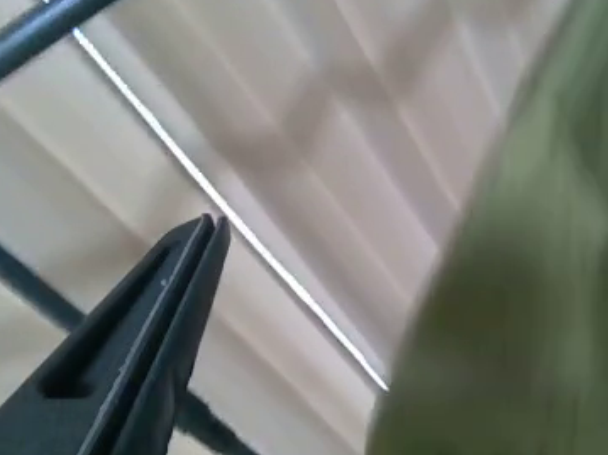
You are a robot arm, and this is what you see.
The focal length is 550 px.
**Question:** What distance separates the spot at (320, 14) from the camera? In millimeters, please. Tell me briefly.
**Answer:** About 601 mm from the camera.

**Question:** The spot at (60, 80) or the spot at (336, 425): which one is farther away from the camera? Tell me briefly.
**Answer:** The spot at (336, 425), I'd say.

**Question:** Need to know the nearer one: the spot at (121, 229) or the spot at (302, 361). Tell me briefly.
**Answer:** The spot at (121, 229) is closest.

